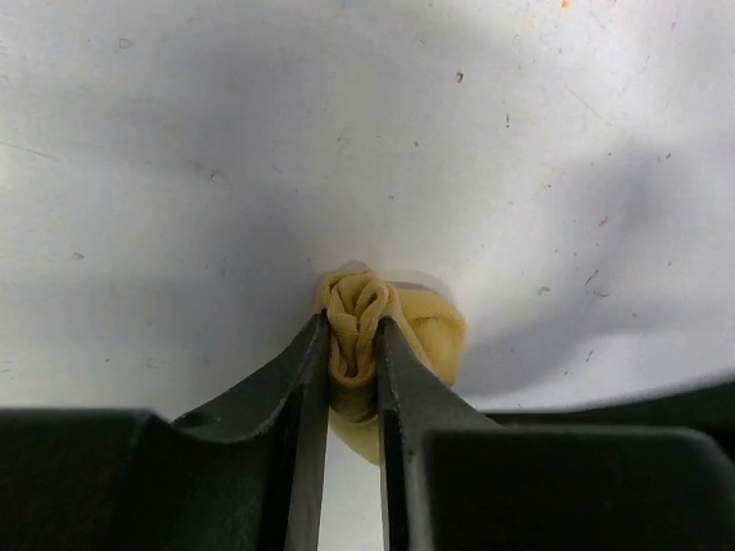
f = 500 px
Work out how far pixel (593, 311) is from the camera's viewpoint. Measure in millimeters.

roughly 238 millimeters

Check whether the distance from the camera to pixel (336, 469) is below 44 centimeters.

yes

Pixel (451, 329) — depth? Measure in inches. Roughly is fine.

roughly 7 inches

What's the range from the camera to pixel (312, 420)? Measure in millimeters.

roughly 102 millimeters

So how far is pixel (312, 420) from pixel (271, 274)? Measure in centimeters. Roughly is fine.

roughly 5 centimeters

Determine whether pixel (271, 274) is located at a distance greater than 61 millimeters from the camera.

yes

